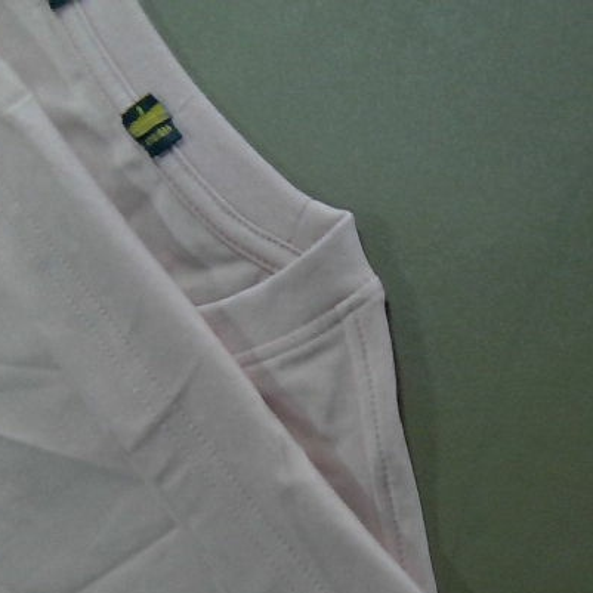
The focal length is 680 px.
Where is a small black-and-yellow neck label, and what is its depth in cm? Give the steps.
Position in the image: (147, 119)
Edges: (136, 138), (166, 113)
Size in pixels = √((166 − 136)² + (138 − 113)²) = 39 px
Actual size ≈ 1.2 cm
Distance from the camera = focal length × actual size ÷ size in pixels = 680 × 1.2 ÷ 39 = 20.9 cm
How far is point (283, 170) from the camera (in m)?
0.192
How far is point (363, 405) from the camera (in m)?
0.185
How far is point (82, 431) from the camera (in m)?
0.197
